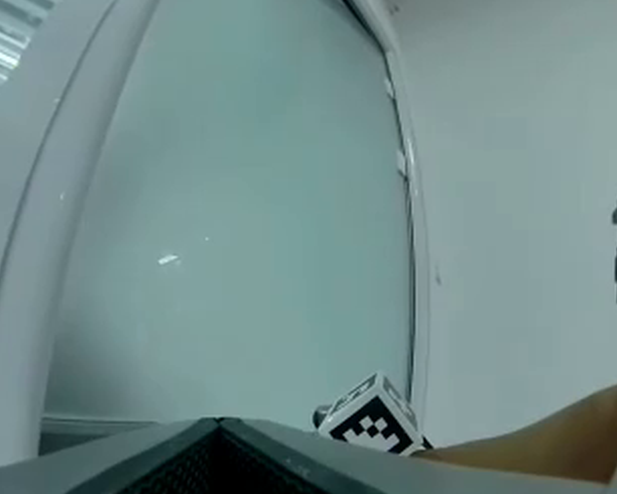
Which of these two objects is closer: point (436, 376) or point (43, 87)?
point (43, 87)

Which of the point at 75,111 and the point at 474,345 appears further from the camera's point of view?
the point at 474,345

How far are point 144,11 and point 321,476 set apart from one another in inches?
12.57

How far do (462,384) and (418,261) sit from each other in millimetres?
431

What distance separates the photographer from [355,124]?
78.6cm

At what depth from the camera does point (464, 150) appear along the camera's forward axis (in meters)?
1.163

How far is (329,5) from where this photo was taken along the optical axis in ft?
2.861

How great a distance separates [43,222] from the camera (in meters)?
0.119

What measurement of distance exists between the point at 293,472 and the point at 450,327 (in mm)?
1076

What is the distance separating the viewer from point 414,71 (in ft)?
4.519

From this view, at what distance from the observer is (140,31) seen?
19.4cm

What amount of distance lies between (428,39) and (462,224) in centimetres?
95.0

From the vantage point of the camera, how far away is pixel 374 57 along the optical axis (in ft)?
3.566

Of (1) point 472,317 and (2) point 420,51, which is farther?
(2) point 420,51

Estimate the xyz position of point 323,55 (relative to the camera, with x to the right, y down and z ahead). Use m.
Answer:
(0.060, -0.476, 0.728)

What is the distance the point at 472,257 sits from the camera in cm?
104.6

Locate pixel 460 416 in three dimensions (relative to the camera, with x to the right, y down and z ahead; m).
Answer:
(0.511, 0.511, 0.898)
